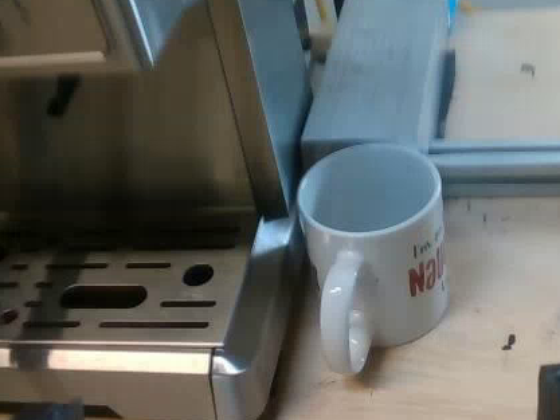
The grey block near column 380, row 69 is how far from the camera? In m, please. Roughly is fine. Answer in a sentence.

Relative to the camera, the grey block near column 380, row 69 sits at a depth of 0.59 m.

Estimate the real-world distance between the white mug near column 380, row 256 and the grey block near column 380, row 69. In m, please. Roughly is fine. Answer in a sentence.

As the crow flies, the white mug near column 380, row 256 to the grey block near column 380, row 69 is 0.19 m.

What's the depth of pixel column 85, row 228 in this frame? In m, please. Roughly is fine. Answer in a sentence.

Looking through the camera, pixel column 85, row 228 is about 0.54 m away.

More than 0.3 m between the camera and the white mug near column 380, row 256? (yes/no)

Yes

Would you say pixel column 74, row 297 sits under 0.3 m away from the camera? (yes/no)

No

